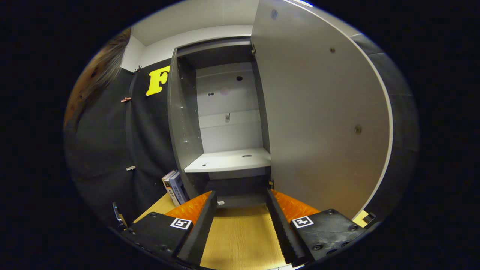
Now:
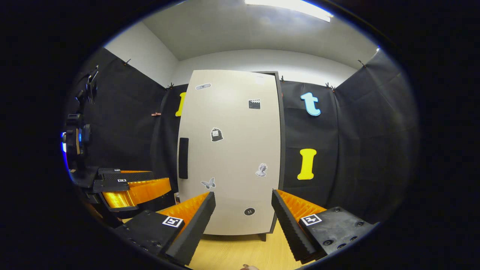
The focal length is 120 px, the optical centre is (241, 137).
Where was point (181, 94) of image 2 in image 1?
[151, 73]
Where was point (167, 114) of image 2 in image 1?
[137, 97]
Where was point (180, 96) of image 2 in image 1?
[149, 76]
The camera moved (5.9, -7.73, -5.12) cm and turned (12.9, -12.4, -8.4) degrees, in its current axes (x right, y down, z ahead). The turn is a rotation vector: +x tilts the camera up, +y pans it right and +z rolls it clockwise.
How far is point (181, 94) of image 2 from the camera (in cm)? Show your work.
In image 1: (151, 73)
Lens distortion: too large to triangulate
Estimated depth ≈ 110.0 cm
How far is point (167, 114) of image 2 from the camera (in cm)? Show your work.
In image 1: (137, 97)
Lens distortion: too large to triangulate
Estimated depth ≈ 104.7 cm
